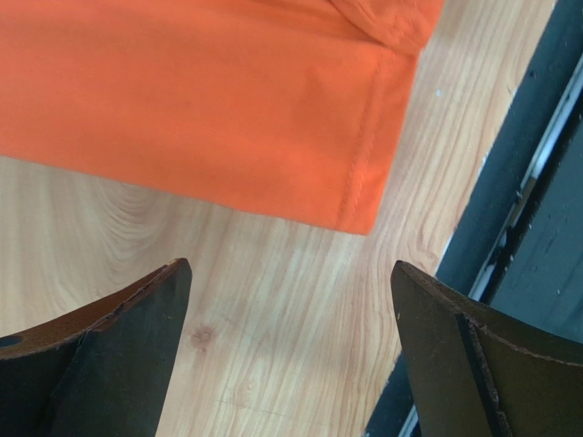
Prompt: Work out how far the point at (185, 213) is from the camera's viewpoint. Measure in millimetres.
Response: About 198 mm.

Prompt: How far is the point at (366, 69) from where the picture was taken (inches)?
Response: About 6.9 in.

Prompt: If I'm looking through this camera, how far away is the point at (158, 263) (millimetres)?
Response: About 205 mm.

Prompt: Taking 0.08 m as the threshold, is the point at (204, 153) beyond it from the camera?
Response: Yes.

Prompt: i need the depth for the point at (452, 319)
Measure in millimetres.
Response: About 92 mm.

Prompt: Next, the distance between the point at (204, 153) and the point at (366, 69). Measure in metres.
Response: About 0.083 m.

